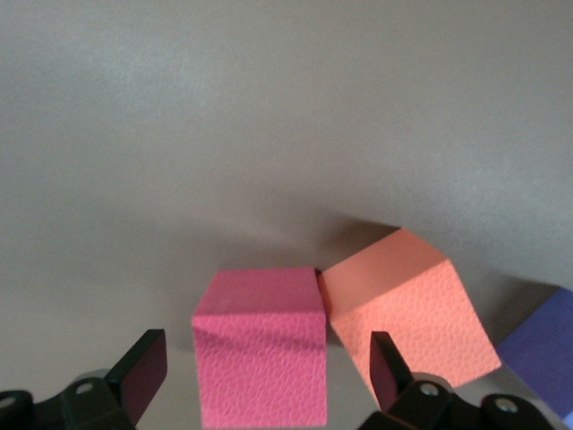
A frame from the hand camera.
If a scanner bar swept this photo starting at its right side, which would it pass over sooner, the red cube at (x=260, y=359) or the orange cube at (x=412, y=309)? The orange cube
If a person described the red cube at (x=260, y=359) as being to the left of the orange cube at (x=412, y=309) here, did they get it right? Yes
